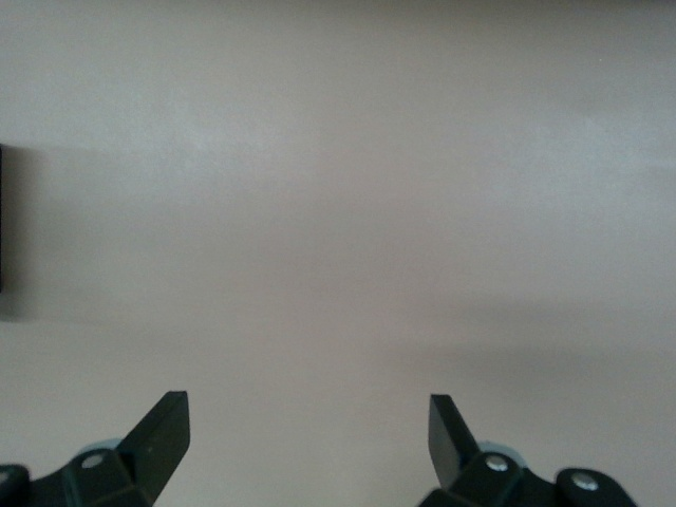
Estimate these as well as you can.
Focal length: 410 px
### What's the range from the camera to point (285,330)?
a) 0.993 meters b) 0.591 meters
b

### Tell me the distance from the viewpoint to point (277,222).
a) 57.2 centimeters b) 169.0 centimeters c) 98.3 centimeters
a

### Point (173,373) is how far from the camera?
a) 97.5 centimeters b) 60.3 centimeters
b

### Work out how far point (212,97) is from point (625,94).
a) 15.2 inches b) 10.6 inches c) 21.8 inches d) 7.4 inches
c

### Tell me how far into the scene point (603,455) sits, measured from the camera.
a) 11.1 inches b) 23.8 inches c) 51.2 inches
b

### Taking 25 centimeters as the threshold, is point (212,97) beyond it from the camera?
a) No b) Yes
b

